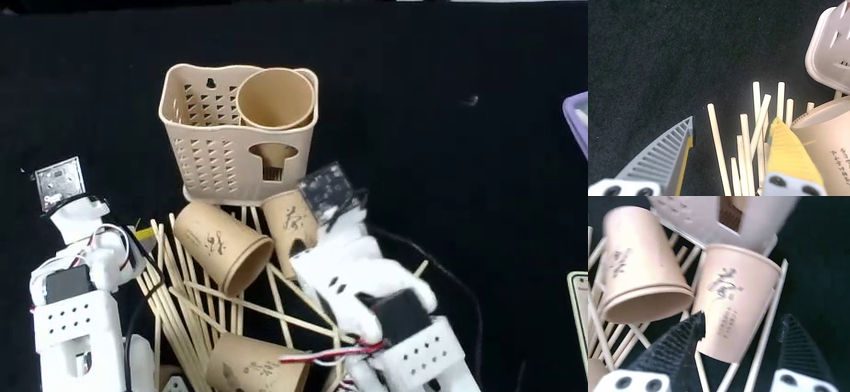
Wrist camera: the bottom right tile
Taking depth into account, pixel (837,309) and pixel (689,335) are 175 mm apart.
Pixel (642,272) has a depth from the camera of 141 mm.
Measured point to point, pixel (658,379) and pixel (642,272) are 88 mm apart.
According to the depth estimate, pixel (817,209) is 224 mm from the camera.
